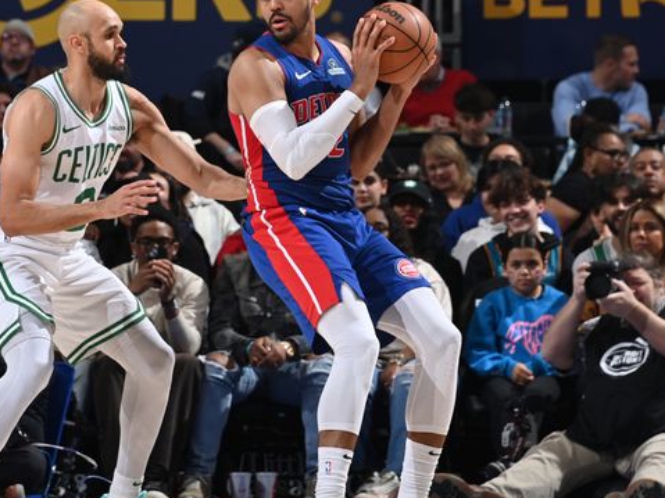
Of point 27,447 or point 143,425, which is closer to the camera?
point 143,425

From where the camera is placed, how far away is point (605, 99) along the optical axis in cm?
2156

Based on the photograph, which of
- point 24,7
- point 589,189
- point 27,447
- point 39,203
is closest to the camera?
point 39,203

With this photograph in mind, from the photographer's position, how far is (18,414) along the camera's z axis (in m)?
11.1

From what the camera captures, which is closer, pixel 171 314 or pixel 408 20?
pixel 408 20

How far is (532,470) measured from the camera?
15.1 metres

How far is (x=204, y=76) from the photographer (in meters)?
21.4

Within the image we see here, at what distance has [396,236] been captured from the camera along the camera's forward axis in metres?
16.7

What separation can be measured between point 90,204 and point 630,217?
570 centimetres

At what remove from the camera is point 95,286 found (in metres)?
11.6

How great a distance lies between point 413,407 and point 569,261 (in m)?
6.36

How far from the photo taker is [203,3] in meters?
23.3

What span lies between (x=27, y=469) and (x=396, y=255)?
13.0 ft

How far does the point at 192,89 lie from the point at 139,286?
7.93 metres

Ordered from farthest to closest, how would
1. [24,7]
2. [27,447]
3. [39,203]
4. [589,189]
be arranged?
[24,7]
[589,189]
[27,447]
[39,203]

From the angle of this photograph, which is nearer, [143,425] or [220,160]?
[143,425]

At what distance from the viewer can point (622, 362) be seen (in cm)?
1535

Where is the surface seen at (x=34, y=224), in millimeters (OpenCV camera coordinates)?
(-1007, -84, 11169)

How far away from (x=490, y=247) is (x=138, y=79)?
6.45m

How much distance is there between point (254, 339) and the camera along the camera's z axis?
1667 cm

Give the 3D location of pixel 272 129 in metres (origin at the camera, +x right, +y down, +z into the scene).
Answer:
(-0.20, -0.40, 11.02)

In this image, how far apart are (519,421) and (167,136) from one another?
3966 mm

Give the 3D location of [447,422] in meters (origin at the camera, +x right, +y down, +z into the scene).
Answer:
(0.39, 0.59, 11.39)
